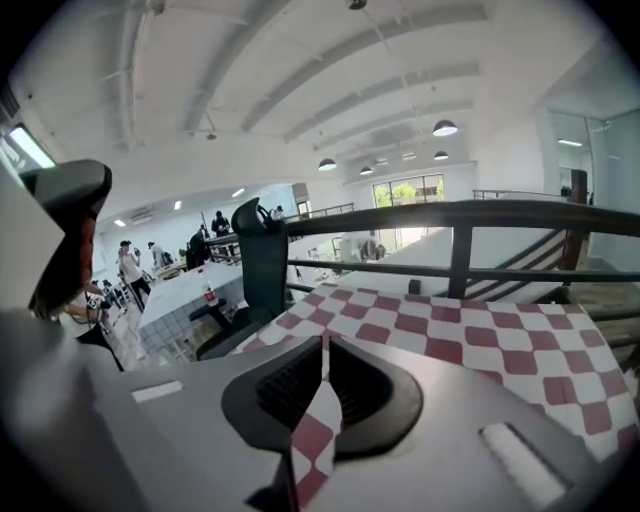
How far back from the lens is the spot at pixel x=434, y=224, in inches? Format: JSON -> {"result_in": 16.5}
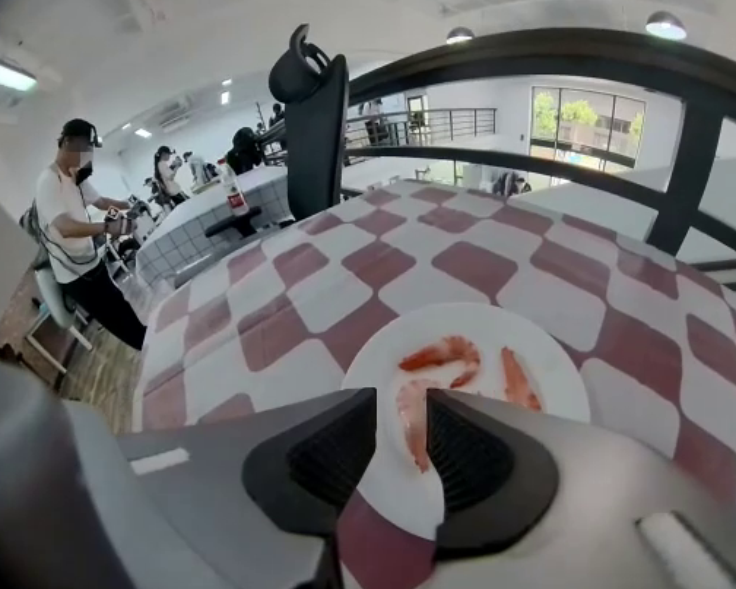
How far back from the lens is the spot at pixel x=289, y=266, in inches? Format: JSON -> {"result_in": 11.3}
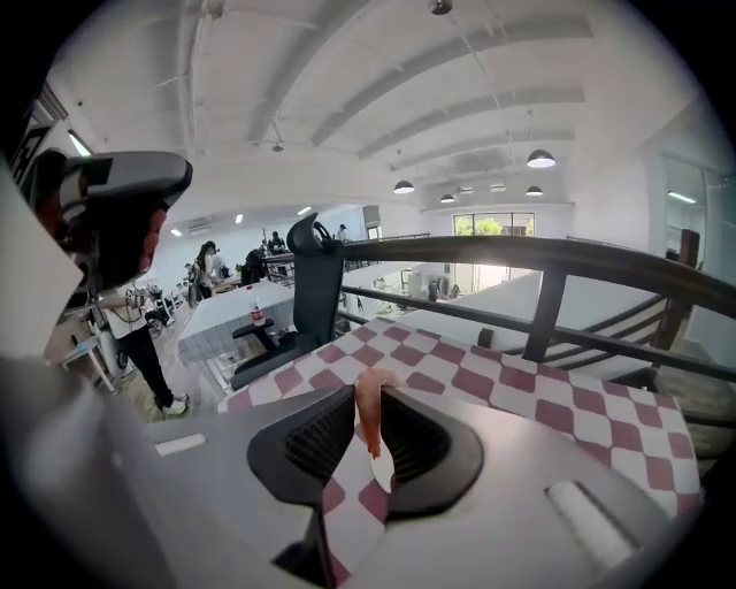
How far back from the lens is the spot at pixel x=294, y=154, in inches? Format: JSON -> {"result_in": 131.3}
